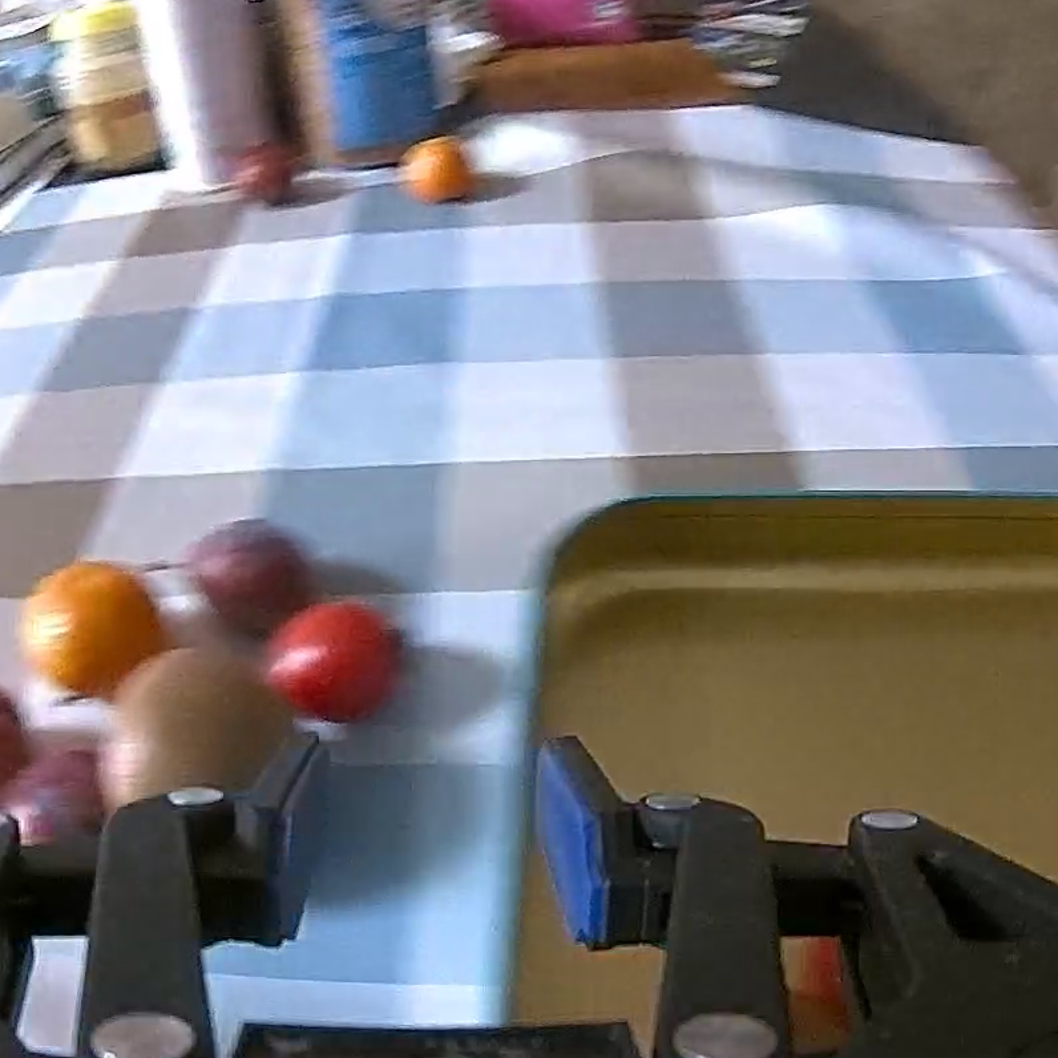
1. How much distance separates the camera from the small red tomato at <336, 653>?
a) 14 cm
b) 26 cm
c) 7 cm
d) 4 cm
b
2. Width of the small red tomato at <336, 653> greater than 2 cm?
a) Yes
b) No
a
